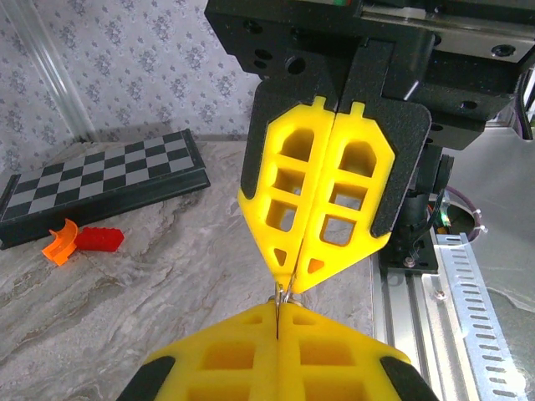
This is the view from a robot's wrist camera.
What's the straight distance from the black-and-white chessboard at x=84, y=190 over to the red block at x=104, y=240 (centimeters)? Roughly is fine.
They're about 13 centimeters apart.

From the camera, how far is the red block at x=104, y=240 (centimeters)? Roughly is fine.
Approximately 50 centimeters.

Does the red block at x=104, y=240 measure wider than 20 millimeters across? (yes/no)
Yes.

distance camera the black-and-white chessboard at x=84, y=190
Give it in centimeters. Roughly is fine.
It's about 57 centimeters away.

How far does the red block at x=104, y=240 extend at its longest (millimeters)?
It comes to about 72 millimeters.

